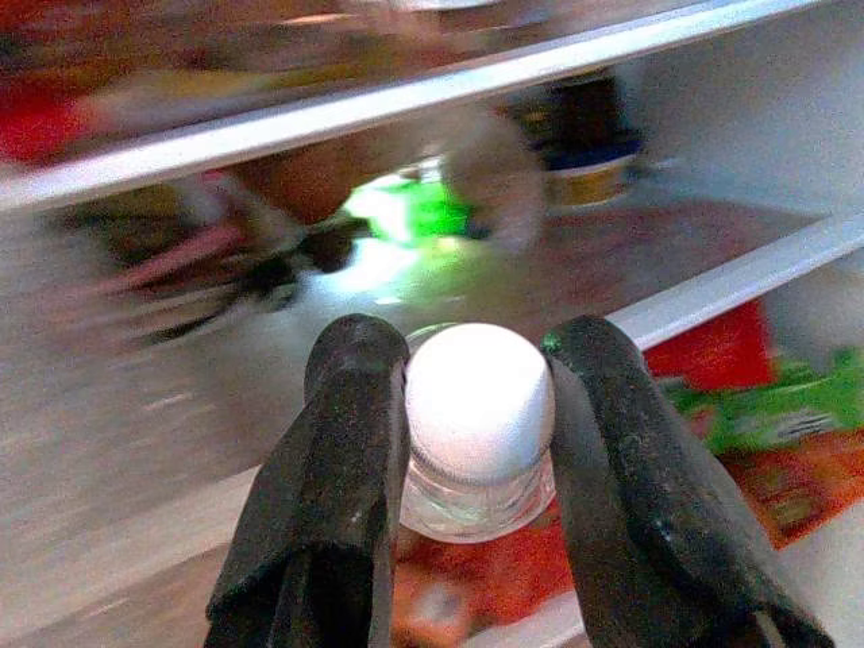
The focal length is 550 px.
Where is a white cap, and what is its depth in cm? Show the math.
Location: (478, 390)
Edges: (480, 324), (480, 483)
Span in pixels = 483 - 324 = 159 px
Actual span ≈ 2.6 cm
Depth = focal length * actual span / span in pixels = 550 * 2.6 / 159 = 9.0 cm
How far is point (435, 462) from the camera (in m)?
0.085
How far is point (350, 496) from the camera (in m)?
0.059
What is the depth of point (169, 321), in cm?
40.9
